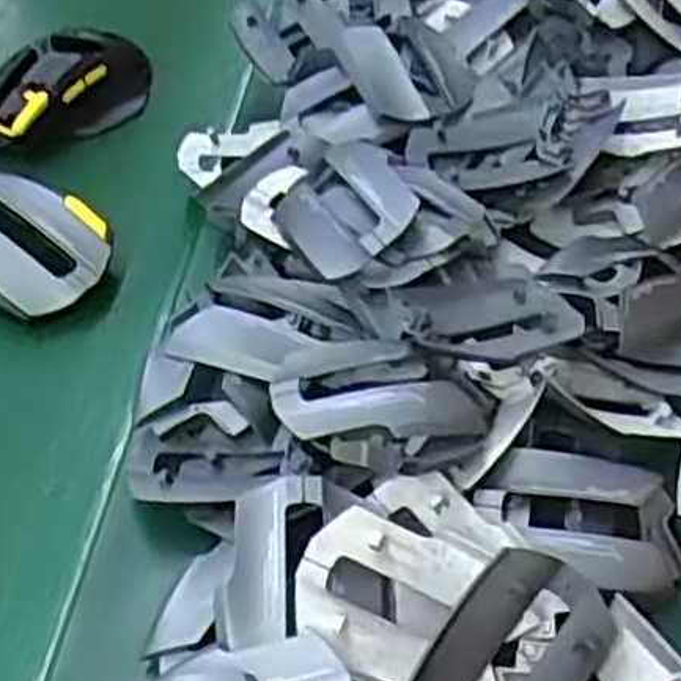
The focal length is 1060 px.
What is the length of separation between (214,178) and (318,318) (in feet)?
0.402

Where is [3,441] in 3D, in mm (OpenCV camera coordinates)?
(-148, 45, 478)

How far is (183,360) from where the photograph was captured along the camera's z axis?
44.7 cm

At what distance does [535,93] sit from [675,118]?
0.074 metres

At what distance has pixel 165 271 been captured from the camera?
516mm

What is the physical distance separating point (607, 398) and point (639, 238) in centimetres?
10.4

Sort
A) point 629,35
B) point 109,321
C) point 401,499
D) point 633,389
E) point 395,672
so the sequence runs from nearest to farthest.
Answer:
point 395,672
point 401,499
point 633,389
point 109,321
point 629,35

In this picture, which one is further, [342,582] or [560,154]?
[560,154]

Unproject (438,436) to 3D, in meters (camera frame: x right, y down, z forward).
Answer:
(0.037, 0.036, 0.400)

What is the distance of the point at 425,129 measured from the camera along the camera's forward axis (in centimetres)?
54.1

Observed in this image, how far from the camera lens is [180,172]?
0.556 metres

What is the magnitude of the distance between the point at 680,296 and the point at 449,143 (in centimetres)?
14.0

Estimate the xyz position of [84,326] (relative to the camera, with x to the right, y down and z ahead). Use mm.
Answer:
(-123, -6, 523)

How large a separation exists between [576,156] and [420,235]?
110 mm

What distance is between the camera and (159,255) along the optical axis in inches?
20.68

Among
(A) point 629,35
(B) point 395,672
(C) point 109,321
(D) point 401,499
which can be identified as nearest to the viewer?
(B) point 395,672

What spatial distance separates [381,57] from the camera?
56.1 cm

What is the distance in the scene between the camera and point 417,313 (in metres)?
0.427

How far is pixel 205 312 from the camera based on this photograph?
46.0 centimetres

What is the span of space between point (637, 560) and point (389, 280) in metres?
0.156

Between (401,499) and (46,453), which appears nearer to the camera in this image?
(401,499)

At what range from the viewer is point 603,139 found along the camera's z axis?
0.531 m

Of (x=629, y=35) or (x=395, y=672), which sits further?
(x=629, y=35)
